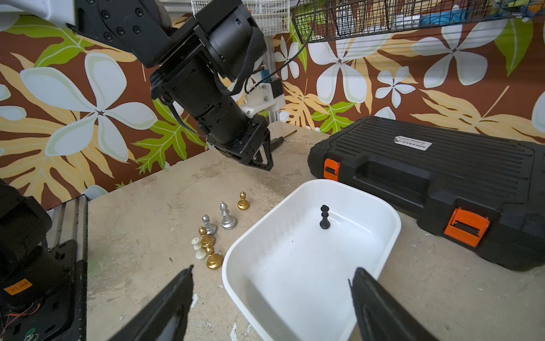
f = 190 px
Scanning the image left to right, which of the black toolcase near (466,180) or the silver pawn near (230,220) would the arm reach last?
the black toolcase
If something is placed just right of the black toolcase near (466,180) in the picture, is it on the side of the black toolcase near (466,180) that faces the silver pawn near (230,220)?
no
